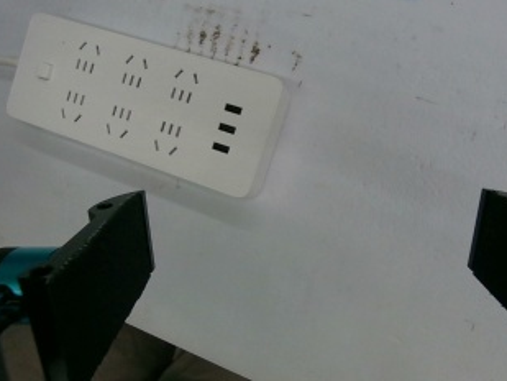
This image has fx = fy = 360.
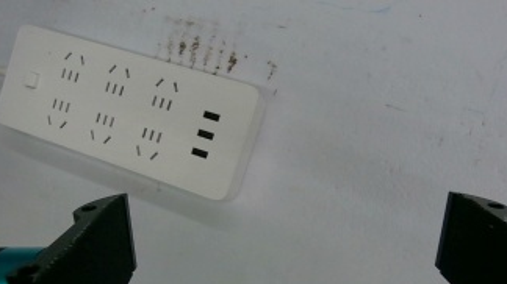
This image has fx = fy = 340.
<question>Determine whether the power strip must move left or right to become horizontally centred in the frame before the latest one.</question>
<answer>Right</answer>
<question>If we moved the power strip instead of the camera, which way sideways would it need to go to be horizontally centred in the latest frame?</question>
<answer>Right</answer>
